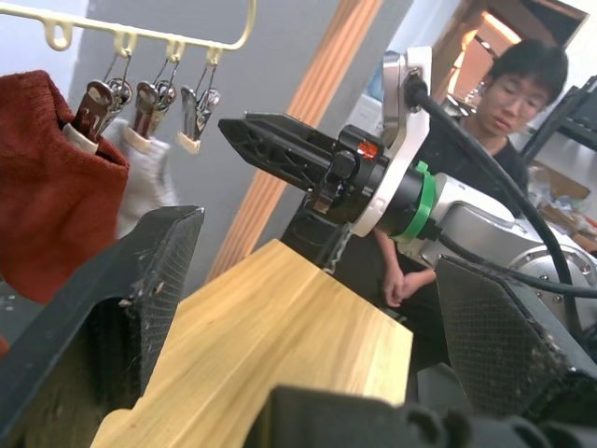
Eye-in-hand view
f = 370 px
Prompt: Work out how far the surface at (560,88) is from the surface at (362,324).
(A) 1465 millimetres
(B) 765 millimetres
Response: (B) 765 millimetres

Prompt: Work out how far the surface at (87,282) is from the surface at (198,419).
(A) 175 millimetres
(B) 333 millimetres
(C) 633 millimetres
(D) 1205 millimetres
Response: (B) 333 millimetres

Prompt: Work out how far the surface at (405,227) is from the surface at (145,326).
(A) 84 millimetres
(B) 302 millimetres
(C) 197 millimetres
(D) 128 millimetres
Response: (C) 197 millimetres

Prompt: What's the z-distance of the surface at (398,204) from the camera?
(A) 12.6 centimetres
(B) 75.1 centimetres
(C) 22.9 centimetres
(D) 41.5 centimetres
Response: (C) 22.9 centimetres

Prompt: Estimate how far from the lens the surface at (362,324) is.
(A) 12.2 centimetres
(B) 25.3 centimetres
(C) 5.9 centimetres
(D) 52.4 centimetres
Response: (D) 52.4 centimetres

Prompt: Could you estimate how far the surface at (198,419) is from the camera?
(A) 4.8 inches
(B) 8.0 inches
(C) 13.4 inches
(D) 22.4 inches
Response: (C) 13.4 inches

